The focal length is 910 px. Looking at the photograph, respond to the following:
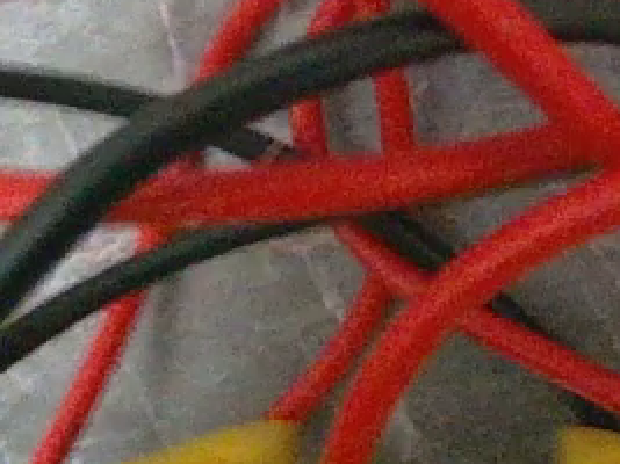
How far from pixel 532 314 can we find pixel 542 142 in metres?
0.02

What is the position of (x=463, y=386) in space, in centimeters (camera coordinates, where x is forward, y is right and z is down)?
(9.5, 1.6, 1.6)

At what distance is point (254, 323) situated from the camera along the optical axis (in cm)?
9.9

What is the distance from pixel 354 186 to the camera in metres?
0.08

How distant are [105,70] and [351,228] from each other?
3.1 cm

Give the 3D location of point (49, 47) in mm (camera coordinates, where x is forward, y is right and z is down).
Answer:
(98, -27, -20)

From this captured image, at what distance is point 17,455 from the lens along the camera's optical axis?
0.11 meters

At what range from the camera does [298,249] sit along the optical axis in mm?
96

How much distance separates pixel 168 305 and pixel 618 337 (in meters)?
0.05

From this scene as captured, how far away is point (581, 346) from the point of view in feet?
0.30

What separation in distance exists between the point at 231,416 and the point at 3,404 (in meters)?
0.03

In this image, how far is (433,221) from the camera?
9.1cm

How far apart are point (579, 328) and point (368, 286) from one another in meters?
0.02

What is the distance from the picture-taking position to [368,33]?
72 millimetres

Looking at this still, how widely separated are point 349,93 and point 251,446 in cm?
3.5

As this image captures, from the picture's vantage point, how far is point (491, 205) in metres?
0.09

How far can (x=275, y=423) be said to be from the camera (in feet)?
0.30

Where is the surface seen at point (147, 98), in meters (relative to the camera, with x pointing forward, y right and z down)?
(0.095, -0.016, -0.014)
